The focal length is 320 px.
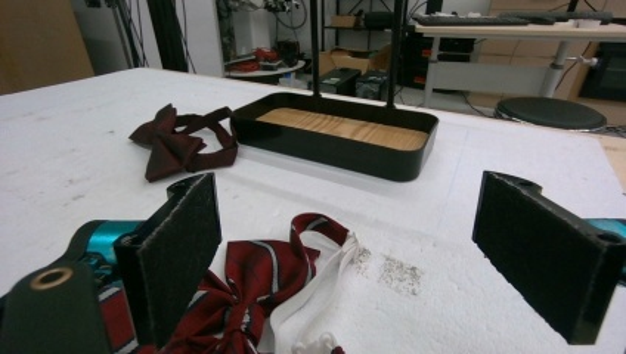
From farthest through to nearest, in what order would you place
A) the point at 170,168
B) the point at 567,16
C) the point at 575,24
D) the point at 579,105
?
1. the point at 567,16
2. the point at 575,24
3. the point at 579,105
4. the point at 170,168

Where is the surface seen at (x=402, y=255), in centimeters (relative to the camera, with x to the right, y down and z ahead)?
(5.5, 4.9, 19.7)

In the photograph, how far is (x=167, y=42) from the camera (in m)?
1.344

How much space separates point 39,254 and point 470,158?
348mm

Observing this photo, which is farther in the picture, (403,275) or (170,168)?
(170,168)

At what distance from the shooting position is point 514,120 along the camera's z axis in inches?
41.82

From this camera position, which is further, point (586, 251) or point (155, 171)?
point (155, 171)

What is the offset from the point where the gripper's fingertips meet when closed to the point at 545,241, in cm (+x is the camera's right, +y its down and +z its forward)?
(4.4, 0.8, -4.0)

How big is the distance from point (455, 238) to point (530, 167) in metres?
0.145

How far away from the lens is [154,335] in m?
0.066

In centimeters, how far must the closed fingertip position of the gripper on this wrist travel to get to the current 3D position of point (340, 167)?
17.9

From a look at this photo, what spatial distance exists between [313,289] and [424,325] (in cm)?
5.7

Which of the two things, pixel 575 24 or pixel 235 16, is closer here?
pixel 575 24

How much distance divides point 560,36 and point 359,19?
2020mm

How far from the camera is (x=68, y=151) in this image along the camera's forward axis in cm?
32.8

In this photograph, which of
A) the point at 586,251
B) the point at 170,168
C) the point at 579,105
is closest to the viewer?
the point at 586,251

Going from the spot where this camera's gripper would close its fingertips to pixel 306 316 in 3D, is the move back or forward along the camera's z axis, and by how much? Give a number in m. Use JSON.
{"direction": "forward", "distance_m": 0.049}

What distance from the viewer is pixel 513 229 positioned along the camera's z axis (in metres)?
0.084

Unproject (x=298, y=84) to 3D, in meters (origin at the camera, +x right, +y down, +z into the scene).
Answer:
(-0.117, -0.780, 2.727)

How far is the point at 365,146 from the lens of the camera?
0.269m

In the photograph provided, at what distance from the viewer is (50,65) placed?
5.288 feet

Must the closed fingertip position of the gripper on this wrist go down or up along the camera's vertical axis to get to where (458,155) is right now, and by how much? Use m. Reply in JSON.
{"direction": "up", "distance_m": 0.027}

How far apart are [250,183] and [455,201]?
16.4 cm

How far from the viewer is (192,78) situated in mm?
599

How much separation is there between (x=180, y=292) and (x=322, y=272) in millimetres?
104

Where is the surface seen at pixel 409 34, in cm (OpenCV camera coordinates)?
(69.2, -101.4, 228.2)

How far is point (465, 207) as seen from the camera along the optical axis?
238 millimetres
